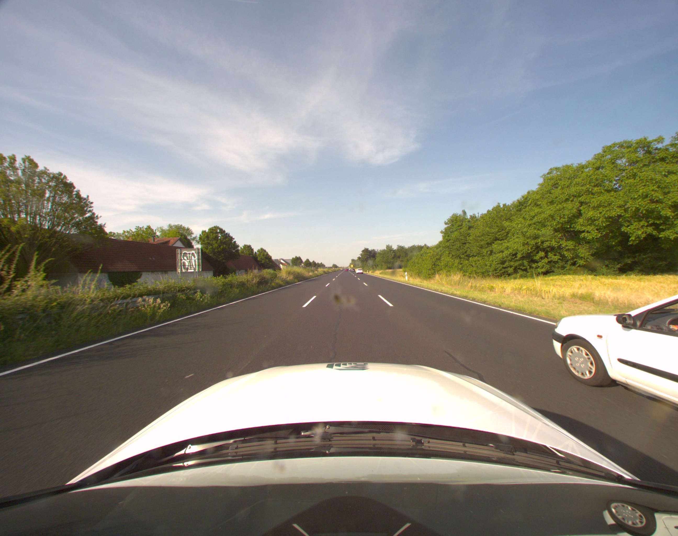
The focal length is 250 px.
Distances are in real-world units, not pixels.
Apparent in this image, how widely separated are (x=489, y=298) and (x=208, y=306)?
1217 centimetres

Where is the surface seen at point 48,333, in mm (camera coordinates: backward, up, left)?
(-5518, -1431, 6426)

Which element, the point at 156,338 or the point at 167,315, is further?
the point at 167,315

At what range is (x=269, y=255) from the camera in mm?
76088

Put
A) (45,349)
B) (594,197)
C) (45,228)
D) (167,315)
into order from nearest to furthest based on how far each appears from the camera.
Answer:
(45,349)
(167,315)
(594,197)
(45,228)

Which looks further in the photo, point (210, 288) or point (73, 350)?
point (210, 288)

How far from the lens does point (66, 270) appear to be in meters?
24.2

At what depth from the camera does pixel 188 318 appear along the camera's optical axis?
8.16 meters

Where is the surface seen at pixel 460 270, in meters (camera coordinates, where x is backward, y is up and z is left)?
(-29.25, -0.45, -13.43)

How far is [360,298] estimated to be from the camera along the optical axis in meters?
12.6

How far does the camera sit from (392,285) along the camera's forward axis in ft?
70.6

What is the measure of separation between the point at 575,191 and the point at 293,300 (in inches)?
882

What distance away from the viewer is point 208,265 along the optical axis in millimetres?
47948

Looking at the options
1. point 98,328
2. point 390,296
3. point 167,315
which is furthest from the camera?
point 390,296

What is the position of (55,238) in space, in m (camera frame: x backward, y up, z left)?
(-22.98, 2.48, 26.11)

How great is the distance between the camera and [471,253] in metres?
35.5

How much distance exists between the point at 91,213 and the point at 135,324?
958 inches

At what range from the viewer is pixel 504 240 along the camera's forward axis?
2979 centimetres

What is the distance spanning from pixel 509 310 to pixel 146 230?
293ft

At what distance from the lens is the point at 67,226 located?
2169 centimetres

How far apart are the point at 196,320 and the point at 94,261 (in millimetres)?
28570

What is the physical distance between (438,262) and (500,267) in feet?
26.6

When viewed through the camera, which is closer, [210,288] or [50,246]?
[210,288]
